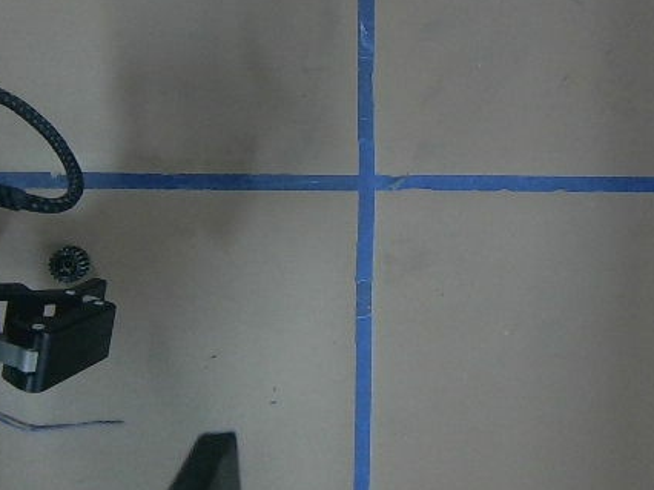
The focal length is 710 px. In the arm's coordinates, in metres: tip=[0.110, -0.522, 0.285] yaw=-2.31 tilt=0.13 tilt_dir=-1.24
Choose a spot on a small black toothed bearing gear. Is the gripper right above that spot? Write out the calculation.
Small black toothed bearing gear: at (68, 263)
Spot straight below the gripper: (390, 279)
Error right in the picture ≈ -0.198 m
Error up in the picture ≈ 0.015 m
Picture right, in the arm's axes = (cos(yaw), sin(yaw)) = (cos(-2.31), sin(-2.31)) = (-0.674, -0.739)
Picture up, in the arm's axes = (-sin(yaw), cos(yaw)) = (0.739, -0.674)
Move = error right × picture right + error up × picture up = -0.198 × (-0.674, -0.739) + 0.015 × (0.739, -0.674) = (0.145, 0.136) m
Target = tip + move = (0.110, -0.522) + (0.145, 0.136) = (0.255, -0.386) m
Distance to move = √(0.145² + 0.136²) = 0.199 m
Lined up (within 0.02 m)? 0.199 ≥ 0.02, so no
